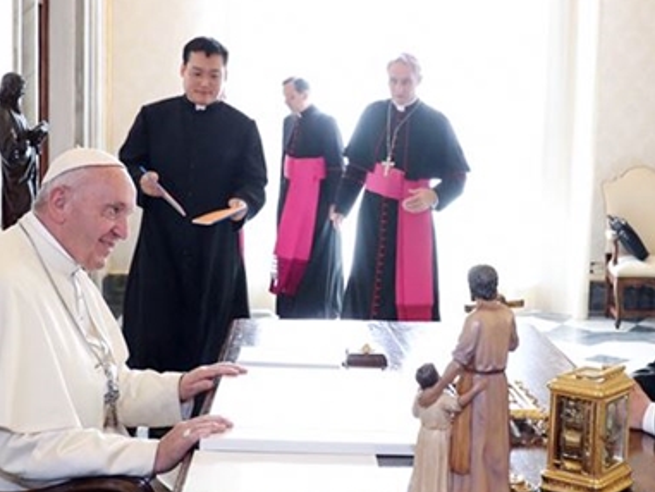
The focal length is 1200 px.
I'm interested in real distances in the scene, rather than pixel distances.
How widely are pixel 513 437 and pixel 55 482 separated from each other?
0.85 m

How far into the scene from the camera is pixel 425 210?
588cm

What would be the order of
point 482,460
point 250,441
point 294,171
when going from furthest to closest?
point 294,171 > point 250,441 > point 482,460

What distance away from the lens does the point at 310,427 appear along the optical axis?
2.16 meters

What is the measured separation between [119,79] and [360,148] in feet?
10.1

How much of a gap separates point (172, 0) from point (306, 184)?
2.56m

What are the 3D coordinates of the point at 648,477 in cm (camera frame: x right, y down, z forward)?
(55, 40, 202)

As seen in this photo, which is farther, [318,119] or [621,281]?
[621,281]

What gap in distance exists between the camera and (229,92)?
8.84 metres

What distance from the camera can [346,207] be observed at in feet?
20.6

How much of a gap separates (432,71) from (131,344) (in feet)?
15.3

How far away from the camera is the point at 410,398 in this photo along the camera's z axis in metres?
2.41

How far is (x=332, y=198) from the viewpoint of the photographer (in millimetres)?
6667

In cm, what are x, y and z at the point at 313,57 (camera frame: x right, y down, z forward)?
(-10, -138, 886)

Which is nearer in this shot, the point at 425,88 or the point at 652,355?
the point at 652,355

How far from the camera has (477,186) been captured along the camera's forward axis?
9.04 meters

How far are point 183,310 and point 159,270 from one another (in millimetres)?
206

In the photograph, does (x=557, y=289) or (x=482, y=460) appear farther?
(x=557, y=289)

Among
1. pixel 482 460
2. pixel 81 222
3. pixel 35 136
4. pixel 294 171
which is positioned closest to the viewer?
pixel 482 460

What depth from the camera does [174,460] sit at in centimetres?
210

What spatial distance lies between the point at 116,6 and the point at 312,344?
6057mm

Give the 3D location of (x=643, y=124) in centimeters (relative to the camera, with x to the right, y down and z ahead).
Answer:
(237, -91, 890)

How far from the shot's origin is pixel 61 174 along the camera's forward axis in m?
2.44
